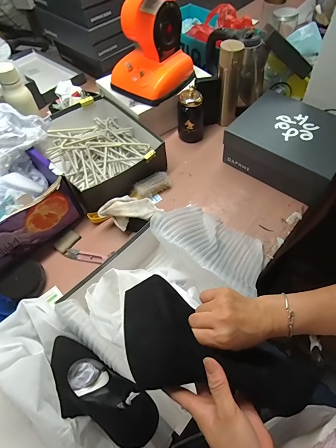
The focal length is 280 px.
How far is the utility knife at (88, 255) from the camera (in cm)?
66.0
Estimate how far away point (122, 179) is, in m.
0.755
